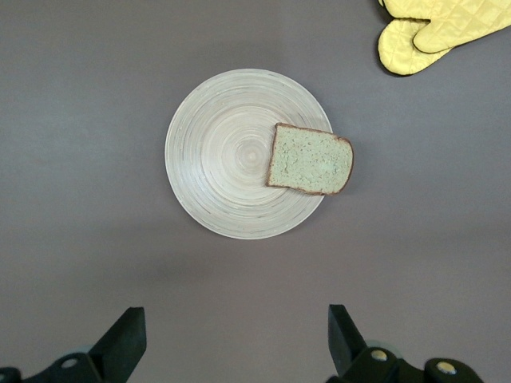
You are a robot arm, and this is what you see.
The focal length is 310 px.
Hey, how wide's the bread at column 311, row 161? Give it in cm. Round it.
The bread at column 311, row 161: about 14 centimetres.
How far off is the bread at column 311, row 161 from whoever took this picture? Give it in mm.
Looks like 537 millimetres.
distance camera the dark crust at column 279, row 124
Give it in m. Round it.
That's 0.55 metres.
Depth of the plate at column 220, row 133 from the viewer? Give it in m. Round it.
0.57 metres.
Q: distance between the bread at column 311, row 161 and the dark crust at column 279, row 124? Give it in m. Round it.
Around 0.09 metres.
